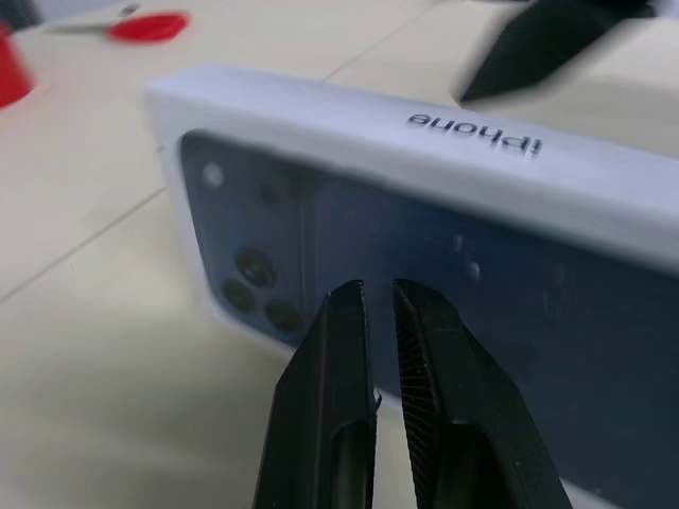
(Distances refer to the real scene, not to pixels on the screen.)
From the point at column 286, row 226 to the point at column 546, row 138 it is 69 mm.
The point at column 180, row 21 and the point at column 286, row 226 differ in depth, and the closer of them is the point at column 286, row 226.
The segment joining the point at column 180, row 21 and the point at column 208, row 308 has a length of 445 mm.
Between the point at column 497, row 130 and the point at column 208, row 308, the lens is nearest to the point at column 497, row 130.
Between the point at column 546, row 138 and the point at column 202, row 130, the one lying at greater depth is the point at column 202, row 130.
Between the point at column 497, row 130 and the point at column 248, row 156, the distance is 63 mm.
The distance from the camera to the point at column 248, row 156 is 112 mm.
